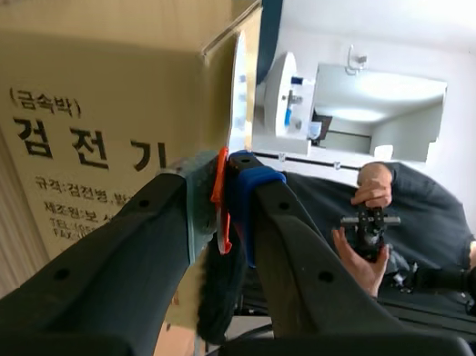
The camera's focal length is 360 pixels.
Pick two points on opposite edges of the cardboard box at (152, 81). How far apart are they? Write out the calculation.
Actual size ≈ 13.5 cm
Edge pixels: (5, 138), (258, 40)
Size in pixels = √((258 - 5)² + (138 - 40)²) = 271 px
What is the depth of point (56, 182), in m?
0.173
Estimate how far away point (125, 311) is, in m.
0.070
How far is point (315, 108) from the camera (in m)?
2.993
